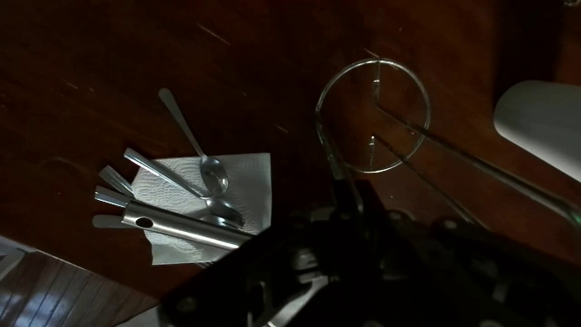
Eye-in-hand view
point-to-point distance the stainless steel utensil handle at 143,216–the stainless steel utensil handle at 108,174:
0.130m
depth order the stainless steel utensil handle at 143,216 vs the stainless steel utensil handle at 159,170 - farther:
the stainless steel utensil handle at 159,170
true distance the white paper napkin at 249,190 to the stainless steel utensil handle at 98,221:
0.193m
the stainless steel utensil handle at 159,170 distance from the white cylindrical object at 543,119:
0.411m
